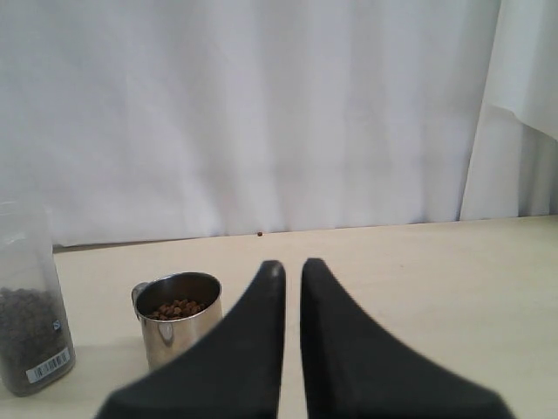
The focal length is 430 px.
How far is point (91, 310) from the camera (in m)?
0.540
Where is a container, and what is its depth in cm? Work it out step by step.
Pixel: (37, 353)
Opposite edges: (37, 206), (37, 391)
Span in pixels = 391 - 206 = 185 px
Actual span ≈ 17.7 cm
Distance from the camera = focal length · actual span / span in pixels = 430 · 17.7 / 185 = 41.1 cm
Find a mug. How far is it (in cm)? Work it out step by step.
Pixel: (167, 338)
Opposite edges: (141, 327), (221, 306)
Span in pixels = √((221 - 141)² + (327 - 306)²) = 83 px
Actual span ≈ 7.3 cm
Distance from the camera = focal length · actual span / span in pixels = 430 · 7.3 / 83 = 37.8 cm
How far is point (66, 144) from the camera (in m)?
0.651
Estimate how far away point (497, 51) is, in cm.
65.6
